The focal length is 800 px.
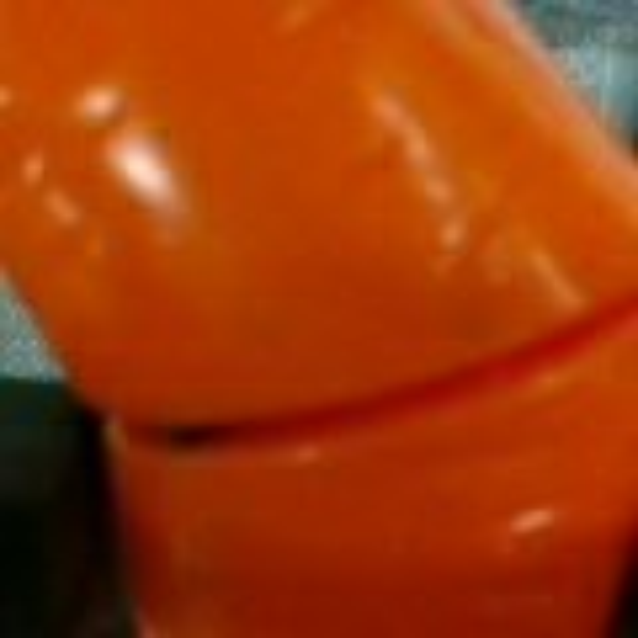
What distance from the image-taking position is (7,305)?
6.43 inches

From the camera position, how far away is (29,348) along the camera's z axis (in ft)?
0.54
